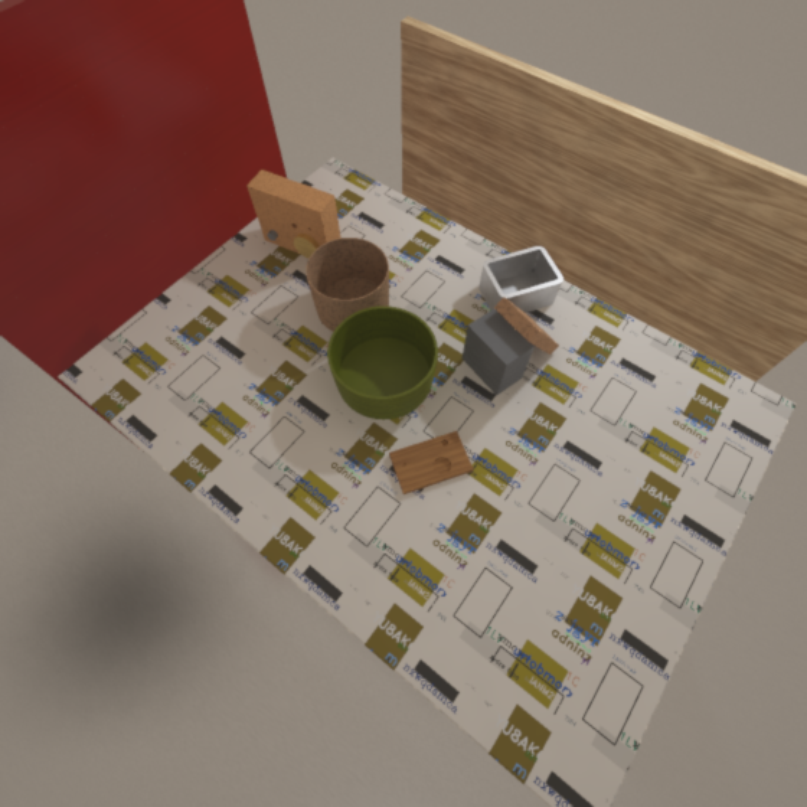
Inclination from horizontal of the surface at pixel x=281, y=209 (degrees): 90
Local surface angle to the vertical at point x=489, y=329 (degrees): 90
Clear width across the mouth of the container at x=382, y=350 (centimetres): 13
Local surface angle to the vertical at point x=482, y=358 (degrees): 0
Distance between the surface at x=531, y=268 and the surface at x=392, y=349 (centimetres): 25
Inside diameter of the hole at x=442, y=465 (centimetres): 2
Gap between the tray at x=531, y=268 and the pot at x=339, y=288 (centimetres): 13
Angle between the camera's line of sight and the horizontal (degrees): 63
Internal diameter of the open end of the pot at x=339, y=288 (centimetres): 11
